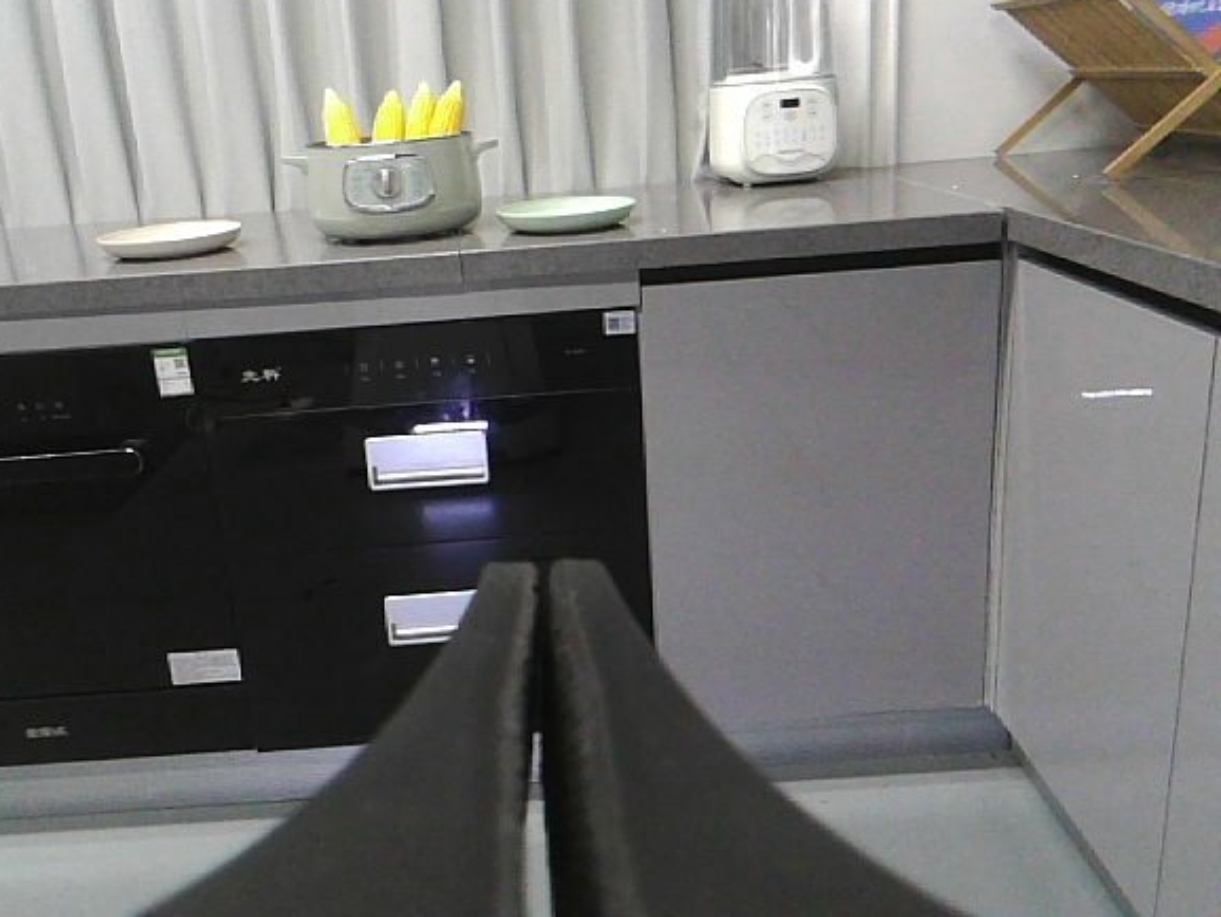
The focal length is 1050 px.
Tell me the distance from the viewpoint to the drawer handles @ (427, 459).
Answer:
1.4 m
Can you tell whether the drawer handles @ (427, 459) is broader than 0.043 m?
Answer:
Yep
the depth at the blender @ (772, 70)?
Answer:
1.7 m
